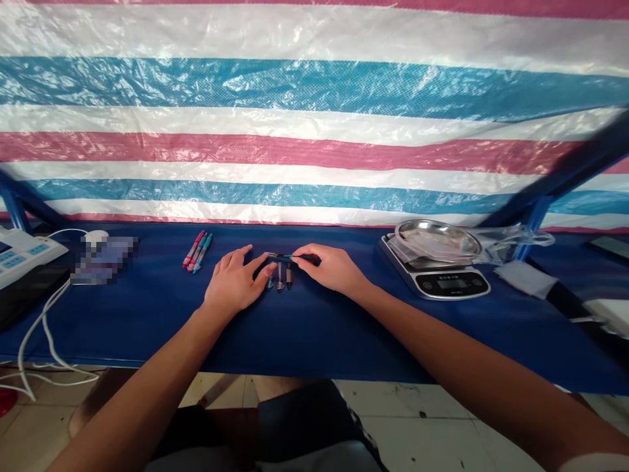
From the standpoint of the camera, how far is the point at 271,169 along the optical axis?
44.7 cm

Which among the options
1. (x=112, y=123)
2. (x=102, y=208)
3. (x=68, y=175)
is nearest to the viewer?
(x=112, y=123)

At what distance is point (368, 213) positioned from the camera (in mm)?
555

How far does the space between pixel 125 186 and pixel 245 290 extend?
45.8 centimetres

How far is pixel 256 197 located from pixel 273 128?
0.652ft

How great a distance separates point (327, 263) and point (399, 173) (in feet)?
1.005

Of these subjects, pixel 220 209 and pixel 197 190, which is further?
pixel 220 209

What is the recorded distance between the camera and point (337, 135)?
380mm

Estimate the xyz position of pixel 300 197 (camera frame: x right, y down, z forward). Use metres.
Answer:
(-0.036, -0.127, 0.511)

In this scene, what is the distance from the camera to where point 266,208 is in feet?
1.701

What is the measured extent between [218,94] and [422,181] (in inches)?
17.93

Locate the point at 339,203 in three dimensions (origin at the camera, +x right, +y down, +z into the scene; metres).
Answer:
(0.057, -0.110, 0.537)

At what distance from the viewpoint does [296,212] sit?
1.769 feet

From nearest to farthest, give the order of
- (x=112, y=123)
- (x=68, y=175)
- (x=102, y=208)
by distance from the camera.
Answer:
1. (x=112, y=123)
2. (x=68, y=175)
3. (x=102, y=208)

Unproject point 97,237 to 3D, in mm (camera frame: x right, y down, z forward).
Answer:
(-525, 5, 404)

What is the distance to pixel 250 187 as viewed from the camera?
473 millimetres

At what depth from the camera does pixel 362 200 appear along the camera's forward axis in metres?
0.531

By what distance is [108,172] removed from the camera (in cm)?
38.4

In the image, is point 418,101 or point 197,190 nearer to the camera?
point 418,101

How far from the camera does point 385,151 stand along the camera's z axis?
1.365 ft

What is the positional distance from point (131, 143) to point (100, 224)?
341 mm

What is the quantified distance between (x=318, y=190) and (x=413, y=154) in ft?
0.651

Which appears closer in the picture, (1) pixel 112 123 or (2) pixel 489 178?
(1) pixel 112 123
